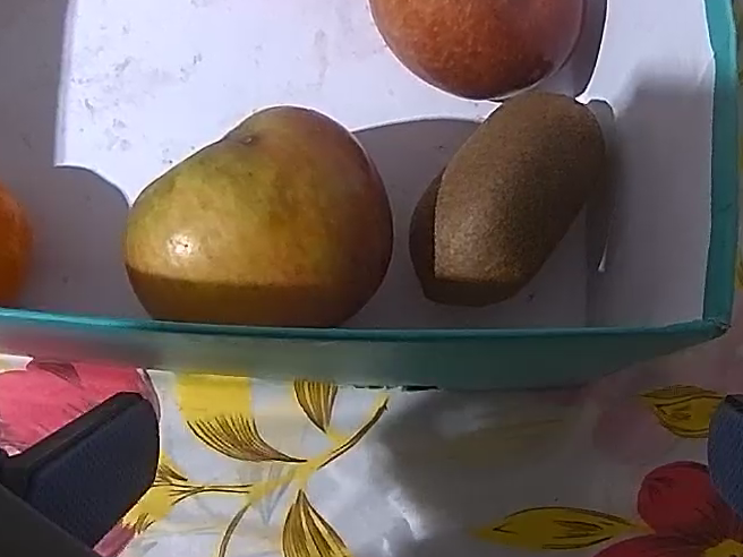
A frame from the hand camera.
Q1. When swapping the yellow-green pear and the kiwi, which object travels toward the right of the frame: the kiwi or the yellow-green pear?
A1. the yellow-green pear

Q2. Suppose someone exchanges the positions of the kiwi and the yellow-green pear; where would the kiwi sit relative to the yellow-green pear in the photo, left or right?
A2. left

